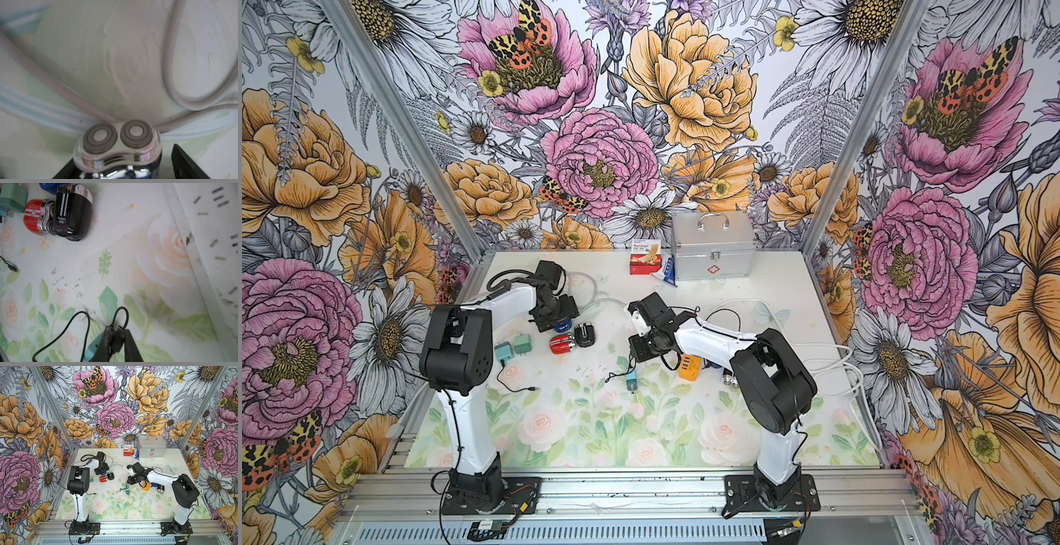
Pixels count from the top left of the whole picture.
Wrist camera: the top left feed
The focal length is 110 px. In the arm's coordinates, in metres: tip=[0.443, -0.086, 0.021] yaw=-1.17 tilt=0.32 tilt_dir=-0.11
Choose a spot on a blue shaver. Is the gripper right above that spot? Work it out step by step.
Blue shaver: pixel (118, 140)
Where the gripper would land: (132, 151)
Gap right in the image ≈ -0.012 m
Gap up in the image ≈ 0.027 m
Image right, in the arm's axes = (cos(yaw), sin(yaw)) = (cos(-1.17), sin(-1.17)) = (0.390, -0.921)
Image up, in the arm's axes = (-sin(yaw), cos(yaw)) = (0.921, 0.390)
Move = gap right × image right + gap up × image up = -0.012 × (0.390, -0.921) + 0.027 × (0.921, 0.390) = (0.020, 0.022) m
Target = tip + move = (0.443, -0.086) + (0.020, 0.022) = (0.463, -0.064) m
Length of the move = √(0.020² + 0.022²) = 0.030 m
Lined up (within 0.02 m)? 0.030 ≥ 0.02, so no
